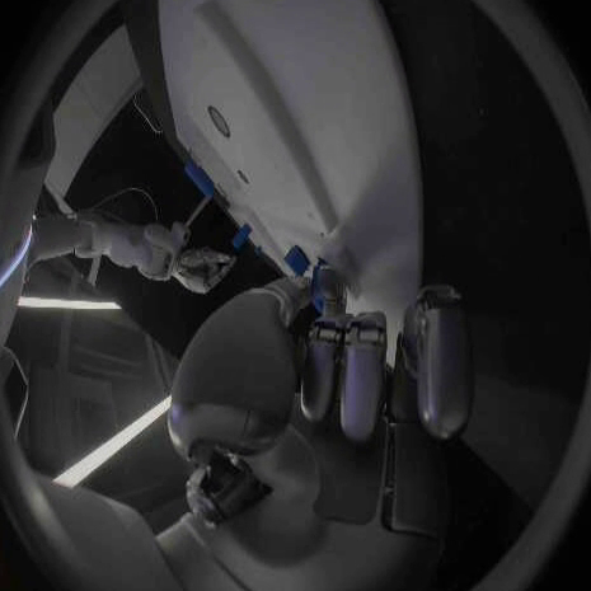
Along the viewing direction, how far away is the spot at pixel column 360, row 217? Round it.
0.08 m

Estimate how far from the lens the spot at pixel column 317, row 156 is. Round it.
0.07 m

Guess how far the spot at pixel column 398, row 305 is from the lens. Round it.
0.11 m

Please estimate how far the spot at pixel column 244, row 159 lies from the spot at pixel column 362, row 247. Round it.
0.10 m

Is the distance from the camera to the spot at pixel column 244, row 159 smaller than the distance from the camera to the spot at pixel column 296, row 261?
yes

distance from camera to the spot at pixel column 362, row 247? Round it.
0.10 m

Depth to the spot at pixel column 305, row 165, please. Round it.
0.08 m

